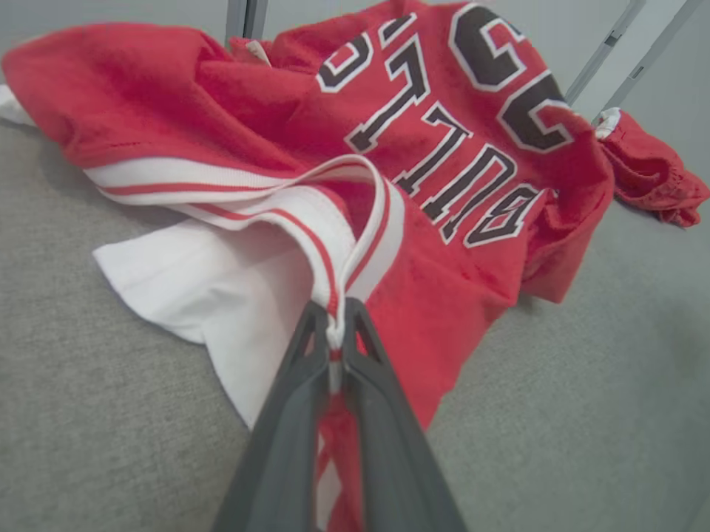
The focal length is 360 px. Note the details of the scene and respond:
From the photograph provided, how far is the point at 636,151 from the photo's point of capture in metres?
0.39

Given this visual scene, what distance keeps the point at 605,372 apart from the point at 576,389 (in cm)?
3.3

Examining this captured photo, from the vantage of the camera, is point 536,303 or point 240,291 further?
point 536,303

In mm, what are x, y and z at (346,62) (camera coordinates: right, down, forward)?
(-4, -89, 162)

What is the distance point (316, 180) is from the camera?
156 millimetres

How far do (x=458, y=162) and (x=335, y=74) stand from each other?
69 mm

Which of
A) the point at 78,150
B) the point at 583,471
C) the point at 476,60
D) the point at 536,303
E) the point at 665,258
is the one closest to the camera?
the point at 78,150

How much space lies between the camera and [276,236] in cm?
15.6

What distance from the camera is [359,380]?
7.6 centimetres

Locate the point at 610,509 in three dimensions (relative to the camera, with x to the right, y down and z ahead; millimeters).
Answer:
(109, 104, 148)

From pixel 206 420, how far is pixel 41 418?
0.05 meters

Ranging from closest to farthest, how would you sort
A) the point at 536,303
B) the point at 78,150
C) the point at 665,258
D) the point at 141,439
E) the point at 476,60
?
1. the point at 141,439
2. the point at 78,150
3. the point at 476,60
4. the point at 536,303
5. the point at 665,258

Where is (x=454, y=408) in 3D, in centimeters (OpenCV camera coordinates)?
(4.1, 6.0, 14.9)

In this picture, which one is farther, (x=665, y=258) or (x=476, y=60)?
(x=665, y=258)

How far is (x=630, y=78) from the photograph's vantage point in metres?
1.04

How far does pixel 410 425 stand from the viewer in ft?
0.21

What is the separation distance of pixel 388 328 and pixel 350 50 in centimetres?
12.3

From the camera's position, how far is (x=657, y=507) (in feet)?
0.52

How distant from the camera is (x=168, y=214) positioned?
159mm

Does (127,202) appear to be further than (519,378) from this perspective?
No

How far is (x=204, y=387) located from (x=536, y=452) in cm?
13.8

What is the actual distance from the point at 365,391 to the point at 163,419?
74 mm

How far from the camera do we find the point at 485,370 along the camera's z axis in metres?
0.17
